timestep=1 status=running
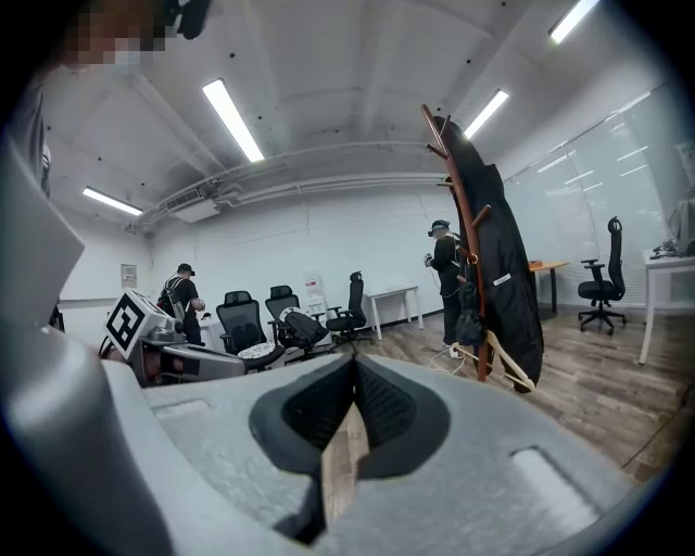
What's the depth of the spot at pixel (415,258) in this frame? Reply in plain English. The depth at the spot at pixel (415,258) is 3.27 m.
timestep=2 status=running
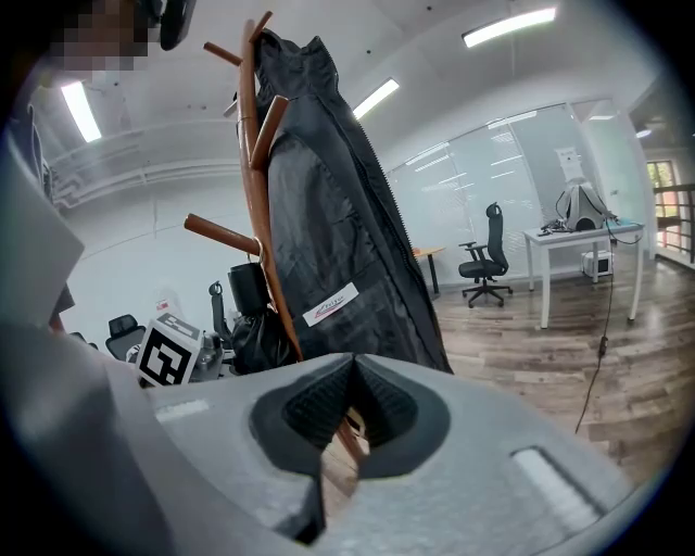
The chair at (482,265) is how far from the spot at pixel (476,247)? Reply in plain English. The distance of the spot at pixel (476,247) from the chair at (482,265) is about 0.25 m.
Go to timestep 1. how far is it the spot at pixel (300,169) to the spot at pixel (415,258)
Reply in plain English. The direct distance between the spot at pixel (300,169) and the spot at pixel (415,258) works out to 2.97 m.
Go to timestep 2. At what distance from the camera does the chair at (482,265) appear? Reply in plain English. From the lens, the chair at (482,265) is about 1.74 m away.
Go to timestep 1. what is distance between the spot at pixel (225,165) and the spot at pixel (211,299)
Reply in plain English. From the spot at pixel (225,165) to the spot at pixel (211,299) it is 2.71 m.
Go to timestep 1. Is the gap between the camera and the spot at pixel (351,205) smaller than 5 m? Yes
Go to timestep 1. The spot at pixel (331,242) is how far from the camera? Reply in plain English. The estimated depth of the spot at pixel (331,242) from the camera is 3.15 m.
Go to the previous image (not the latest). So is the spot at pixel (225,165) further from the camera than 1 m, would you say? Yes
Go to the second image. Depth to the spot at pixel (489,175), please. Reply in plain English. Looking through the camera, the spot at pixel (489,175) is about 1.82 m away.
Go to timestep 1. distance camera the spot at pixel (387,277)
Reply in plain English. By my estimate, the spot at pixel (387,277) is 3.18 m from the camera.
